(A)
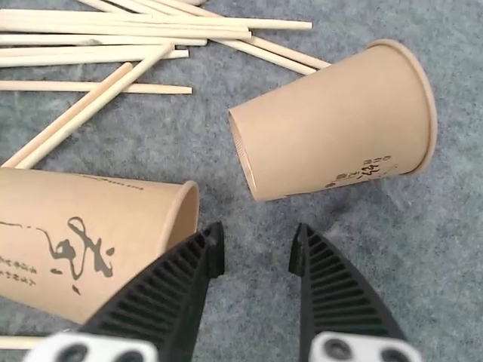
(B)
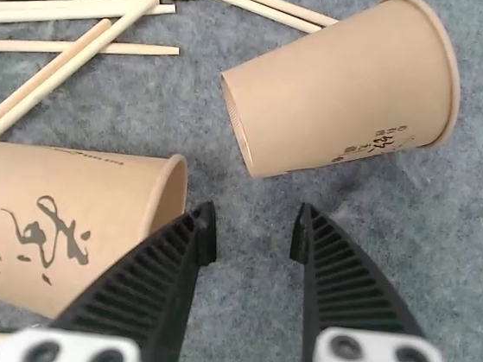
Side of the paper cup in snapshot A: right.
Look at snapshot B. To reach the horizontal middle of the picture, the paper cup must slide left.
